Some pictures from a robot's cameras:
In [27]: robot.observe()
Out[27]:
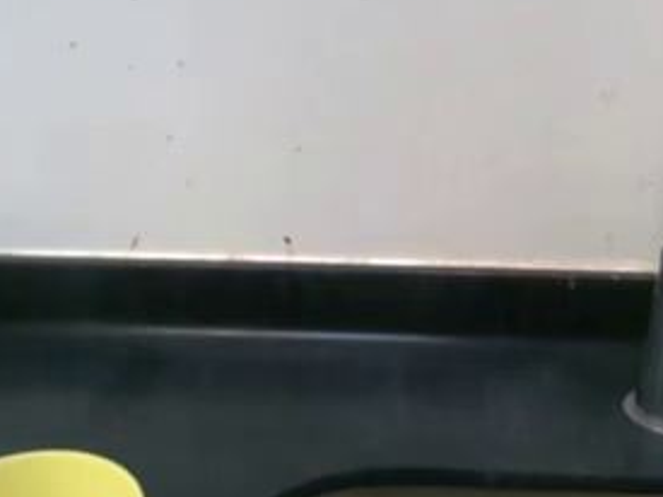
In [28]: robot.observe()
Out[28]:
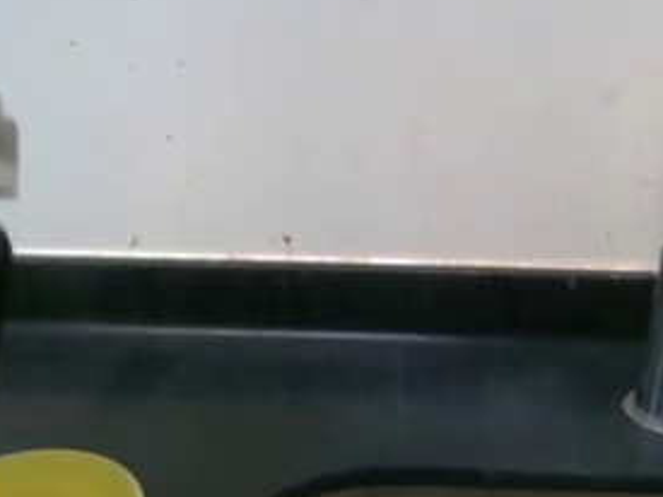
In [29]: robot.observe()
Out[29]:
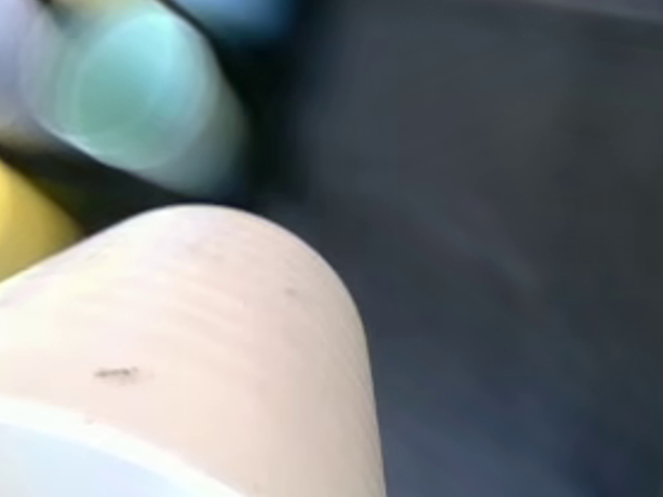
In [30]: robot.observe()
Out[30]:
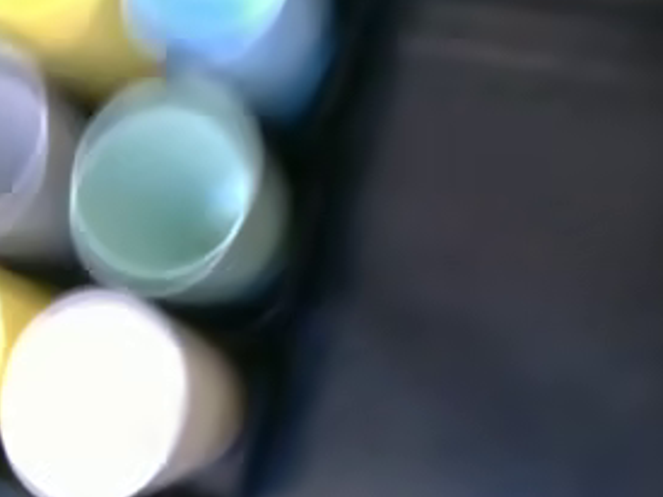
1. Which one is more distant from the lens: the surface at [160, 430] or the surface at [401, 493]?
The surface at [401, 493].
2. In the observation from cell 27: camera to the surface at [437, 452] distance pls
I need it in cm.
About 38.6 centimeters.
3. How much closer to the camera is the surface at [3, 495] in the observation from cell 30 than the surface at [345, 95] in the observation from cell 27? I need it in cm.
8.1 centimeters.
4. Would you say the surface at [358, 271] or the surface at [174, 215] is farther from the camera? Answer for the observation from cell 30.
The surface at [358, 271].
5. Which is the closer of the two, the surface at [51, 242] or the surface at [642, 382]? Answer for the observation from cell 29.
The surface at [642, 382].
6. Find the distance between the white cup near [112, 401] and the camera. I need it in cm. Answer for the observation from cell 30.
About 28.7 centimeters.
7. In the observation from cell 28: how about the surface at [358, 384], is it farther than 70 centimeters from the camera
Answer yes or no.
No.
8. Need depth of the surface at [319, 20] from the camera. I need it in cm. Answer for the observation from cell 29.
About 44.7 centimeters.
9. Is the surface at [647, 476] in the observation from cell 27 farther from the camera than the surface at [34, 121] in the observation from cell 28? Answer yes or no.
No.
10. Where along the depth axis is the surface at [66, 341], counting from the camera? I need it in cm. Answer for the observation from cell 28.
About 51.0 centimeters.
